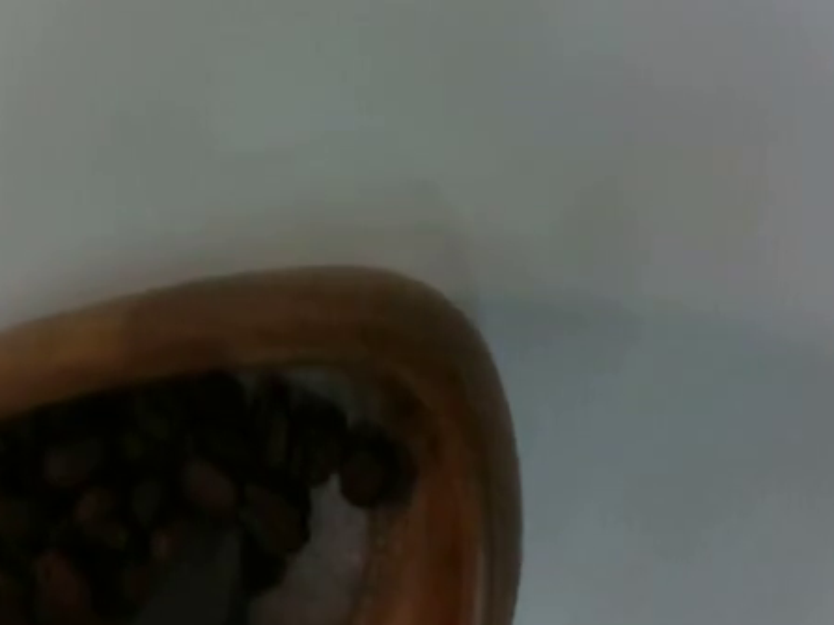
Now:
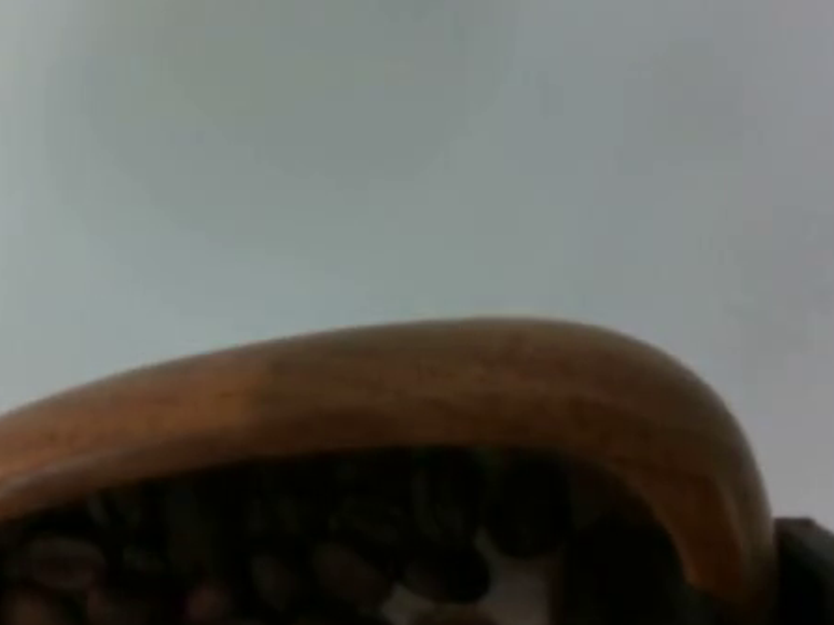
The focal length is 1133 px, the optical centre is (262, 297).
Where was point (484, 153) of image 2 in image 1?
out of view
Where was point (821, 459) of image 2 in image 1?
out of view
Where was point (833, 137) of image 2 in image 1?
out of view
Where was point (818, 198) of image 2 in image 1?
out of view
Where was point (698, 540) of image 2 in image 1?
on the gripper
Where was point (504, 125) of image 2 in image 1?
out of view
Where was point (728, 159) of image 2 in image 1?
out of view
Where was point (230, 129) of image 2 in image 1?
out of view
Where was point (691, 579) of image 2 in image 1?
on the gripper
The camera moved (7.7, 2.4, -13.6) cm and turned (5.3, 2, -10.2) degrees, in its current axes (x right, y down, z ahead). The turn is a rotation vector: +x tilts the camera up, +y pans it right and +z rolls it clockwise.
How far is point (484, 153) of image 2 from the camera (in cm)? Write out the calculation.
In image 1: out of view, so can't triangulate
Depth ≈ 28.9 cm
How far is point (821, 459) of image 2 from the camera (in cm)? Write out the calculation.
In image 1: out of view, so can't triangulate
Depth ≈ 29.7 cm
